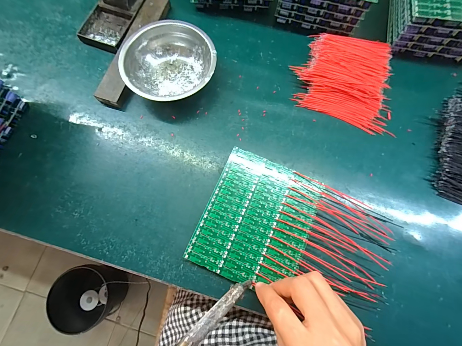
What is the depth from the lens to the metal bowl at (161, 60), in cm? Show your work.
Opposite edges: (117, 60), (216, 60)
Physical size parallel to the image plane ≈ 14.2 cm
Apparent size = 216 − 117 = 99 px
Focal length ≈ 230 px
Distance = focal length × physical size / apparent size = 230 × 14.2 / 99 = 33.0 cm
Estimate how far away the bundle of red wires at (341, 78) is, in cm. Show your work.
Opposite edges: (289, 68), (390, 68)
Physical size parallel to the image plane ≈ 14.7 cm
Apparent size = 390 − 289 = 101 px
Distance = focal length × physical size / apparent size = 230 × 14.7 / 101 = 33.5 cm
